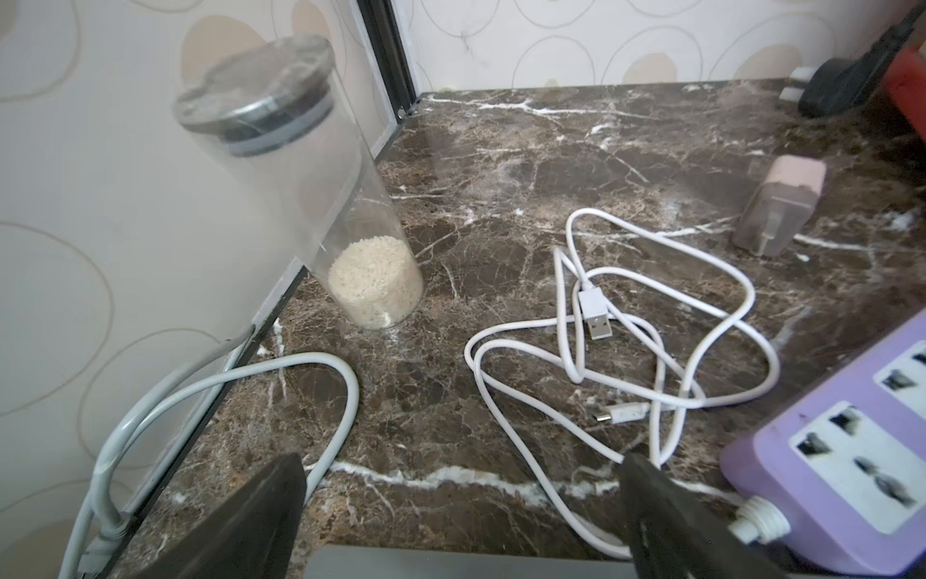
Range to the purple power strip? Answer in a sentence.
The camera is 0.126 m from the purple power strip.
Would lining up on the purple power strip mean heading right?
Yes
